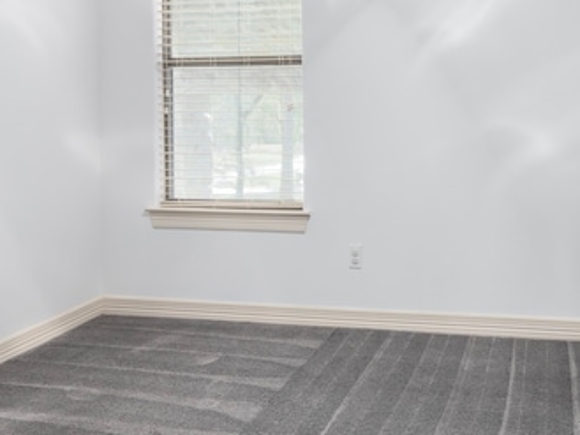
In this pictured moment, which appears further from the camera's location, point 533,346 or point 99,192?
point 99,192

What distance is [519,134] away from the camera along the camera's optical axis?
3240mm

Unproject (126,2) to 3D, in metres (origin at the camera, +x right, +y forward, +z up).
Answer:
(-0.87, 3.80, 1.15)

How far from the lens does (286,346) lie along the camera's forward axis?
3.36 metres

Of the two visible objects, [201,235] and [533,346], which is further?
[201,235]

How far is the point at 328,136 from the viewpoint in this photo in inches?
140

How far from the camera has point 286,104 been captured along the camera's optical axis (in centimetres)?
364

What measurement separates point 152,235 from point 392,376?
160 cm

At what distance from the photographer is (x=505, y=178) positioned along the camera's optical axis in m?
3.29

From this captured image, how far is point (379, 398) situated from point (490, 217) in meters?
1.11

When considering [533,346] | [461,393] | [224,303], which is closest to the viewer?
[461,393]

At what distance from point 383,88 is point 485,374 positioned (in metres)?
1.42

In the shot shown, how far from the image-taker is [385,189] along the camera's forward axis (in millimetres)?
3491

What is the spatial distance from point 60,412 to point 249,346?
90 centimetres

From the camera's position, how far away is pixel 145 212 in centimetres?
389

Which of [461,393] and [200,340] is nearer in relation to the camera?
[461,393]

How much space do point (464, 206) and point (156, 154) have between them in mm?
1653

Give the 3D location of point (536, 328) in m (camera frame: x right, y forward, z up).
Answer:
(1.18, 3.32, -0.53)

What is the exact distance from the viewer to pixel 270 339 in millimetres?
3470

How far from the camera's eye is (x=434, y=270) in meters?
3.46

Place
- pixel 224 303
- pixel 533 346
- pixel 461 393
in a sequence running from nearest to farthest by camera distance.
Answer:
1. pixel 461 393
2. pixel 533 346
3. pixel 224 303

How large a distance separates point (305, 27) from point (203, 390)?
1782 mm

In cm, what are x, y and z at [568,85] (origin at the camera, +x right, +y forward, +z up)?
(130, 314, 61)
